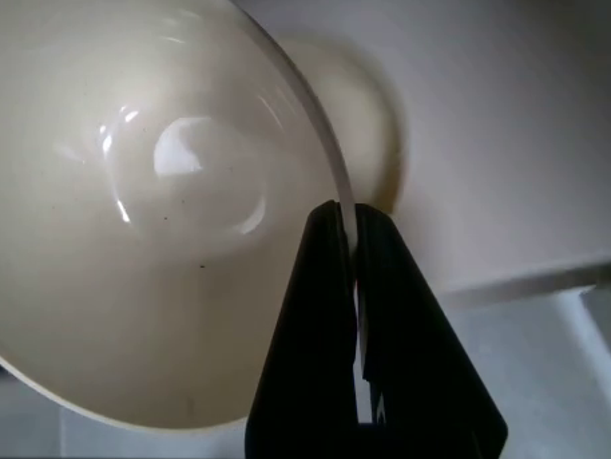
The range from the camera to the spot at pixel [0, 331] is 145 mm.
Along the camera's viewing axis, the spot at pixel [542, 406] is 515 mm out.
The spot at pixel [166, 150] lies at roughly 164 mm from the camera.
